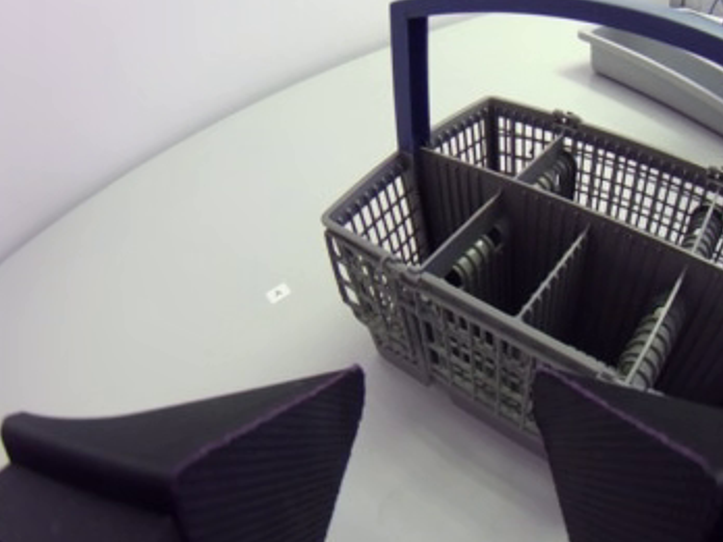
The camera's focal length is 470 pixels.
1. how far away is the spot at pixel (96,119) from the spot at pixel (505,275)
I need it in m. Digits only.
0.578
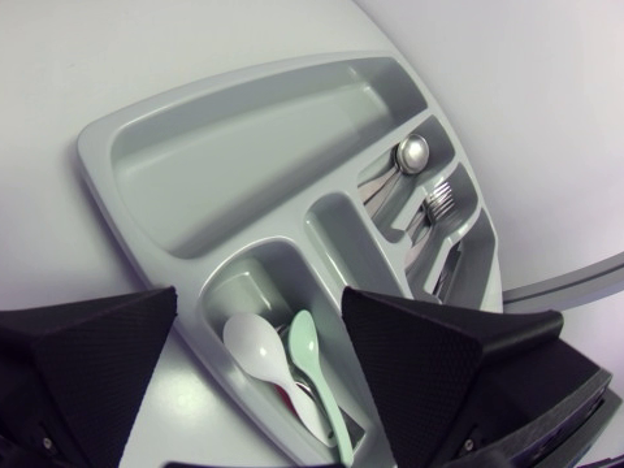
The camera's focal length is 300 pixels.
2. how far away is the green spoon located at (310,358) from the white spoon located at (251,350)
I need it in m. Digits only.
0.042
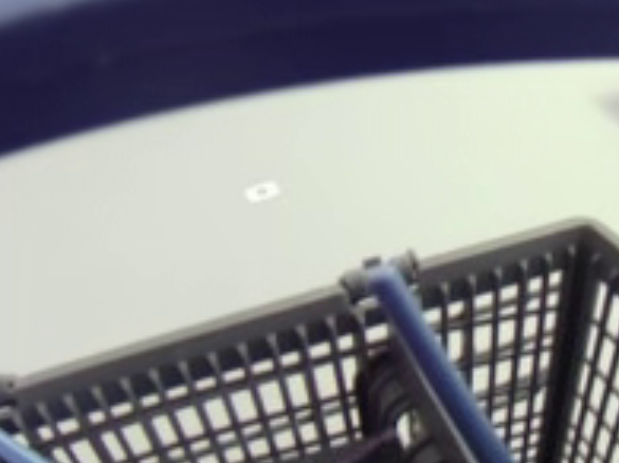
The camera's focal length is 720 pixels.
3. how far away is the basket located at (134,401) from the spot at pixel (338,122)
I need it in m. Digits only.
0.334
